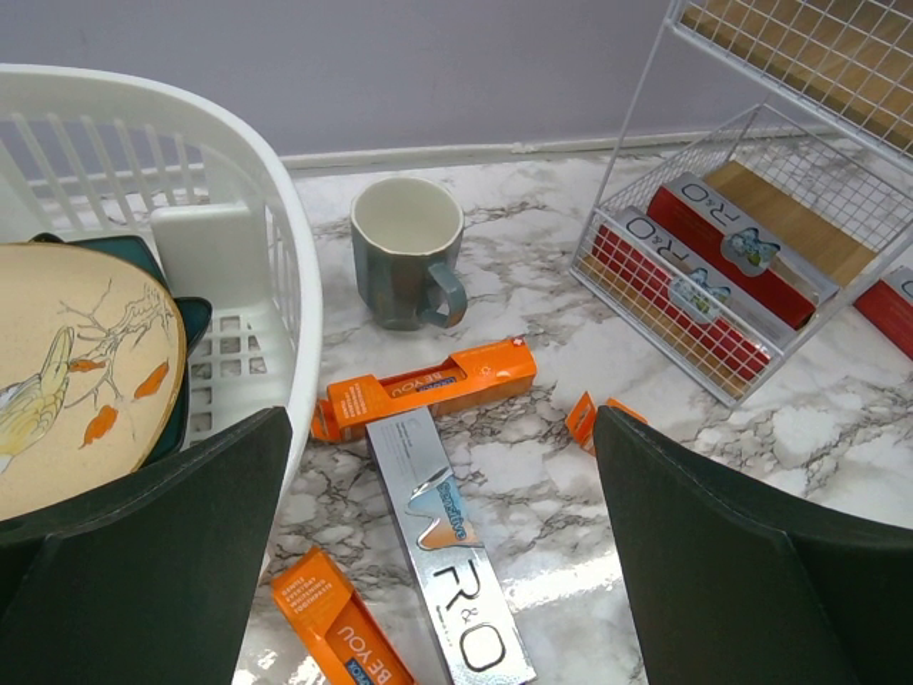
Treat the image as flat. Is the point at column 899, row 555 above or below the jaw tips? below
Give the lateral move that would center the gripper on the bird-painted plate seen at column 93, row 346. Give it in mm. left by 235 mm
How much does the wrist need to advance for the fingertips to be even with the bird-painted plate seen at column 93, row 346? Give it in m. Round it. 0.15 m
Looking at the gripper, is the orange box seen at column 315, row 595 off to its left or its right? left
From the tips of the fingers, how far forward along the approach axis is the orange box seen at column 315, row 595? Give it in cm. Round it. 2 cm
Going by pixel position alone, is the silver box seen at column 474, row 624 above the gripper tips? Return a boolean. false
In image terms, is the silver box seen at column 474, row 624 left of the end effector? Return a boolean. false
